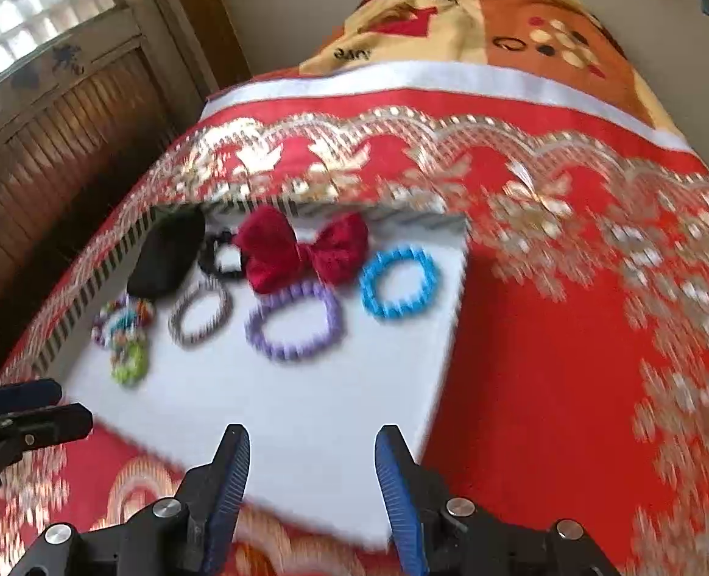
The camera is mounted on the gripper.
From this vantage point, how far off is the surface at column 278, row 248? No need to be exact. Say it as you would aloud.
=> twelve inches
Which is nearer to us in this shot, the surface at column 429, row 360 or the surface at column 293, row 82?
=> the surface at column 429, row 360
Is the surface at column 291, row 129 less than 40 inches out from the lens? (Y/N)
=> Y
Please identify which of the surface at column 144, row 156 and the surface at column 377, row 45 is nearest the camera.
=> the surface at column 377, row 45
